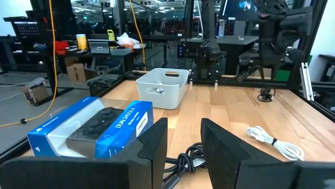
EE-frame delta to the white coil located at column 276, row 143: Right: 220 millimeters, down: 163 millimeters, forward: 208 millimeters.
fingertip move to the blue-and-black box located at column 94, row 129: Left: 158 millimeters, down: 119 millimeters, forward: 194 millimeters.
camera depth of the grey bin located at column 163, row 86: 497 millimeters.
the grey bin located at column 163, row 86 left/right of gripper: Left.
